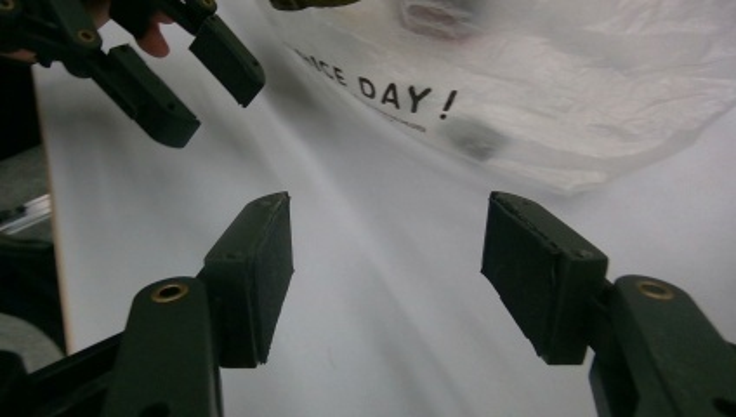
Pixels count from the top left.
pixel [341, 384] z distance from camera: 146 mm
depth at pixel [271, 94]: 264 mm
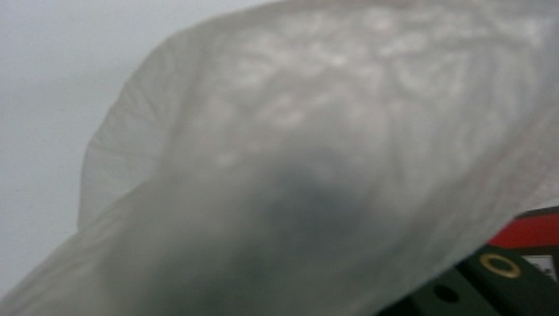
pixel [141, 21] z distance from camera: 135 mm
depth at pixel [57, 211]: 103 mm
